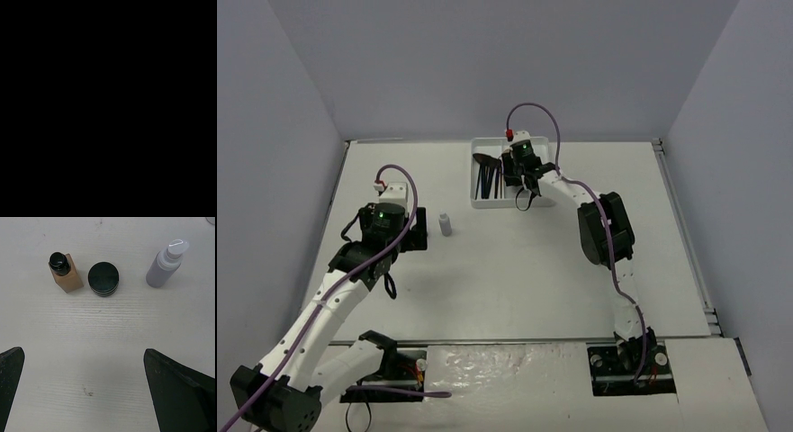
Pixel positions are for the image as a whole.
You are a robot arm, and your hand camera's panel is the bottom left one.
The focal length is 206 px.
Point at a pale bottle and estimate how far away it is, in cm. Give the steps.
Position in the image: (164, 268)
Edge pixels: (155, 256), (177, 268)
Apparent size = sqrt((177 - 155)**2 + (268 - 256)**2) = 25 px
True size ~ 2.9 cm
Depth = focal length * true size / apparent size = 206 * 2.9 / 25 = 23.9 cm
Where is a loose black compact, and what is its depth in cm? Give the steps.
Position in the image: (103, 278)
Edge pixels: (103, 261), (103, 296)
Apparent size = 296 - 261 = 35 px
True size ~ 4.9 cm
Depth = focal length * true size / apparent size = 206 * 4.9 / 35 = 28.8 cm
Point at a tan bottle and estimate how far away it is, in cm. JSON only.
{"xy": [67, 276], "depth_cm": 26.2}
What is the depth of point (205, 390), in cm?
7.2
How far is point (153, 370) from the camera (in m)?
0.128
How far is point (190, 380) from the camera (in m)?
0.086
